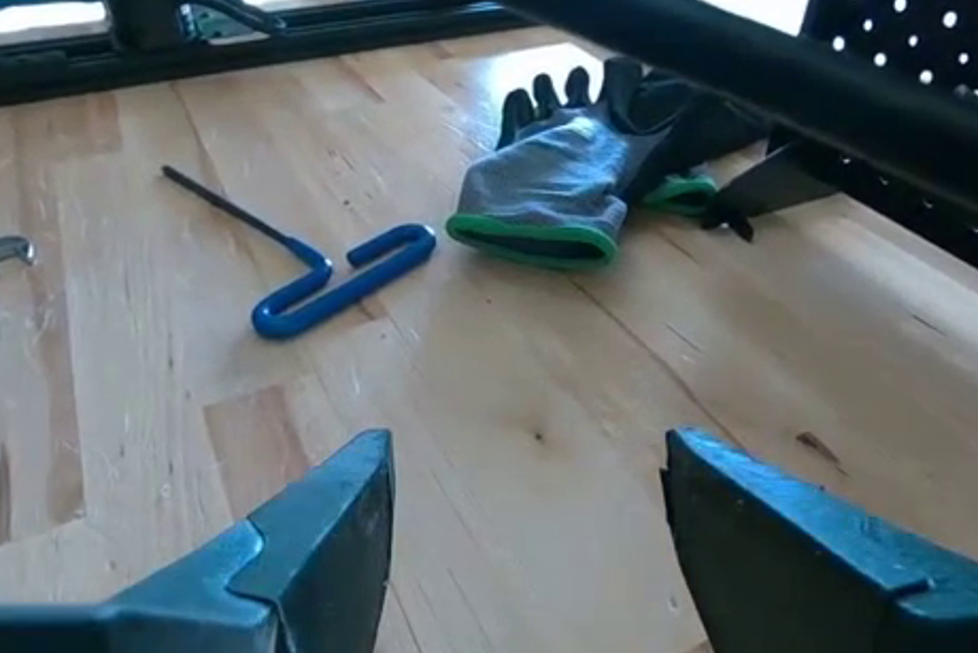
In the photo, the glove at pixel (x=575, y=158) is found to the right of the gripper.
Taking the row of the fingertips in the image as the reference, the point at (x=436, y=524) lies below it.
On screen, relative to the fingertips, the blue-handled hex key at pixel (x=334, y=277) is higher.
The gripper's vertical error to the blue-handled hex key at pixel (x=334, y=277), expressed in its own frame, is 3.3 cm down.
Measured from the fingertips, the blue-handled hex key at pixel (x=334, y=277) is 24.0 cm away.
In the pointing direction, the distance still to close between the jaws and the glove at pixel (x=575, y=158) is 27.1 cm.
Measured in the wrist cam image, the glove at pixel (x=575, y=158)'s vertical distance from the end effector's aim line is 1.8 cm up.
